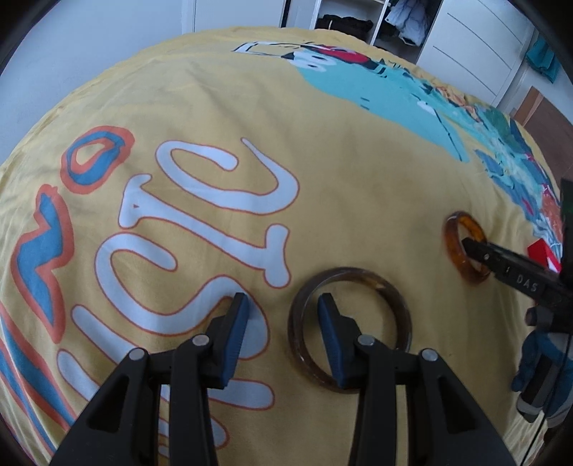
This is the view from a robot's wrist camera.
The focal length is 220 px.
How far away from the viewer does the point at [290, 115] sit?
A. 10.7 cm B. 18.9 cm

B.

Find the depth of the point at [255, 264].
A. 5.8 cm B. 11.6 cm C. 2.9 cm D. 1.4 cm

B.

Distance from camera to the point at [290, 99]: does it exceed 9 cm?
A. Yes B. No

A.

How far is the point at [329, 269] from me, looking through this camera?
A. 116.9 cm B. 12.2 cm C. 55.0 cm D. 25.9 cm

B.

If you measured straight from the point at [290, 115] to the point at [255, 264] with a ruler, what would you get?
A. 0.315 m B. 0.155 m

B.

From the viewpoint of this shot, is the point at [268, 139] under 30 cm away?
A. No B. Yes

B.

